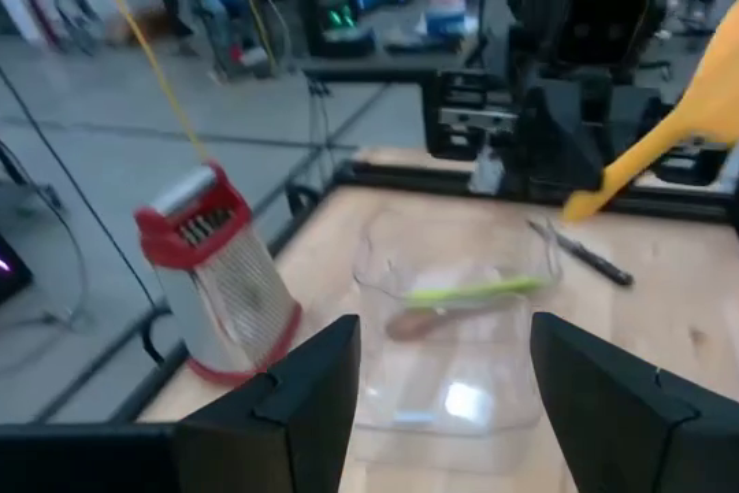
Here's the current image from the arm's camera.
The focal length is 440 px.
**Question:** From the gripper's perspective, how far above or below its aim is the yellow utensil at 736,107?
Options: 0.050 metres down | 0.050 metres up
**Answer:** 0.050 metres up

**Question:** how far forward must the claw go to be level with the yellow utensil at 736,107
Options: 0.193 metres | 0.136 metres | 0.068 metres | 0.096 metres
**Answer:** 0.068 metres

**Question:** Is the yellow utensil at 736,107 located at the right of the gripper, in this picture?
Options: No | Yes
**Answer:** Yes

